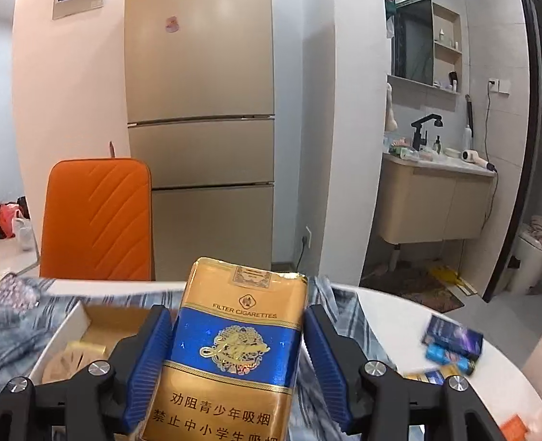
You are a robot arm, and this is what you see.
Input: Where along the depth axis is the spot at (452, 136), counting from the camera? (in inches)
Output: Estimated at 65.7in.
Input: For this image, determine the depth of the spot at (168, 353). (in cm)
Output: That's 10.1cm.
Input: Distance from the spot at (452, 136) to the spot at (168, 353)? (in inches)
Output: Around 83.5in, point to point.
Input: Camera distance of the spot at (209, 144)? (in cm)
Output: About 99.9cm from the camera.
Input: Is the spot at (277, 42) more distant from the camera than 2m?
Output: no
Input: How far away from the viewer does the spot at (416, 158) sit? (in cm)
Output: It's about 119.8cm away.
